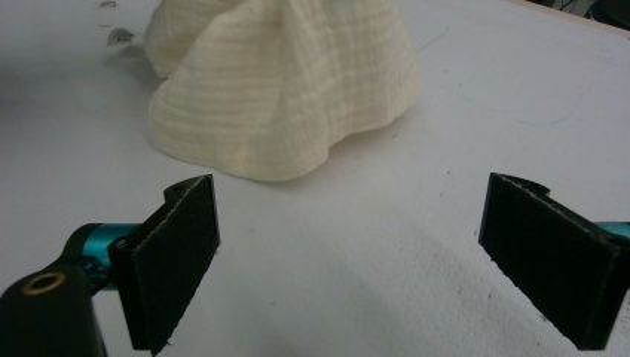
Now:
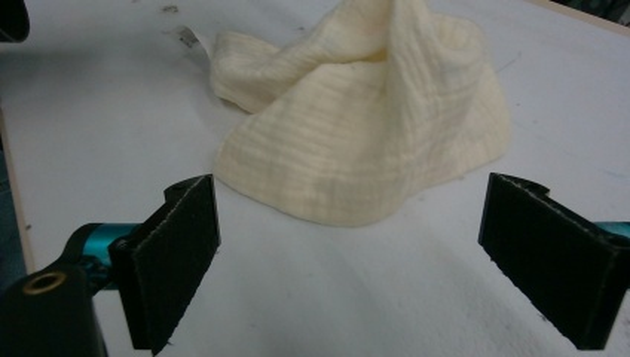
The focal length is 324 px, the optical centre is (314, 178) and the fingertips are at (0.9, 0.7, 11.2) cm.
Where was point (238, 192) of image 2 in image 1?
[181, 161]
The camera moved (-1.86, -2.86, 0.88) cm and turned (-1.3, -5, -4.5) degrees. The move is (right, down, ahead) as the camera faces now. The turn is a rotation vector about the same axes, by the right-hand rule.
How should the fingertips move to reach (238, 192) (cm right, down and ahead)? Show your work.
Match in image 1: (181, 161)
Lens distortion: small
Corrected for the turn = (181, 161) rotated by (1.3, 5, 4.5) degrees = (215, 145)
Disparity in y = 145 - 192 = -47 px
Pixels from centre = 145 - 178 = -33 px
Depth = (focal length · move down - pixels from centre · move ahead) / disparity = (324 · (-2.86) - (-33) · 0.88) / (-47) = (-926.64 - (-29.04)) / (-47) = -897.6 / (-47) = 19.1 cm
Right of the camera = (x - centre x) · depth / focal length = (238 - 314) · 19.1 / 324 = -4.5 cm
Down from the camera = (y - centre y) · depth / focal length = (192 - 178) · 19.1 / 324 = 0.8 cm
Offset = (right, down, depth) - fingertips = (-4.5, 0.8, 19.1) - (0.9, 0.7, 11.2) = (-5.4, 0.1, 7.9) cm
Would closing now pinch that exact spot? no
